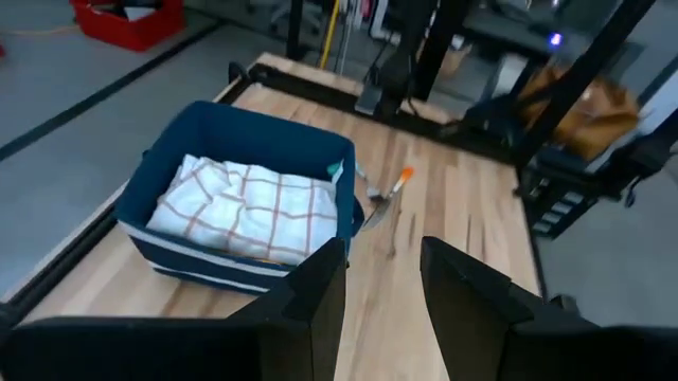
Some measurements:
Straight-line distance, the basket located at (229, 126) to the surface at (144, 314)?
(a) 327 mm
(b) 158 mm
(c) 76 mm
(a) 327 mm
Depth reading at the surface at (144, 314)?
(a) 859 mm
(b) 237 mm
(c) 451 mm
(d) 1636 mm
(c) 451 mm
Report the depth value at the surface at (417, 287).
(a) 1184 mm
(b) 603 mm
(b) 603 mm
